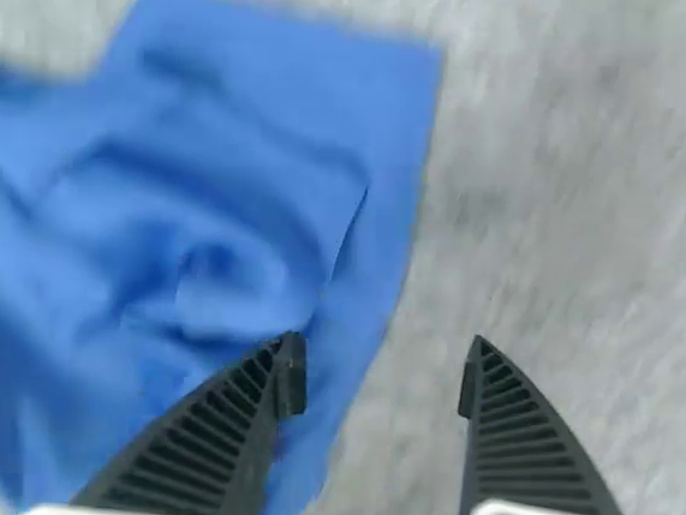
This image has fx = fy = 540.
Checking: how far is the point at (505, 461) from my camera right now, in centimeters?
8.8
Is it more than 30 cm from the camera to the point at (566, 293)? Return a boolean.
false
what depth is the point at (137, 30) at
Answer in centimeters.
18.7
What's the camera's distance to the point at (503, 210), in centimeters?
21.0
Distance of the point at (268, 53) from the lens, in centimeters?
19.3
Along the viewing direction, how far away is the point at (320, 239), in centimeters?
20.4
Let me know the depth of the point at (436, 27). Answer in centimeters.
19.8
